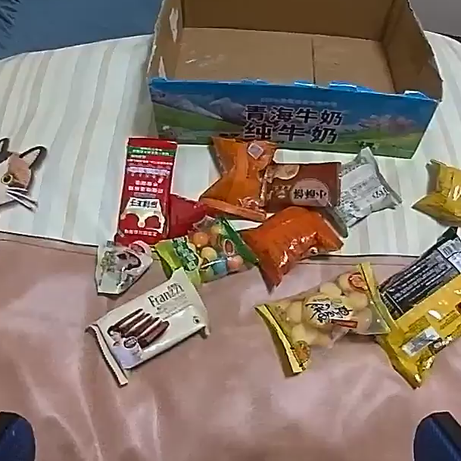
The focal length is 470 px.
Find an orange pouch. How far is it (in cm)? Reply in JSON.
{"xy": [291, 241], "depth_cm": 43.4}
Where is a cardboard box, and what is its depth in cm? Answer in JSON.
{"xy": [409, 29], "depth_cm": 49.5}
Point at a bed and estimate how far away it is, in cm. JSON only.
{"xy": [142, 446], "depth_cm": 38.9}
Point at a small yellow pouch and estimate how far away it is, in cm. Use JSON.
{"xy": [451, 192], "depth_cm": 44.8}
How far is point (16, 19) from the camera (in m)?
1.15
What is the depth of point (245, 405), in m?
0.40
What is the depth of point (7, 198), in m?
0.46
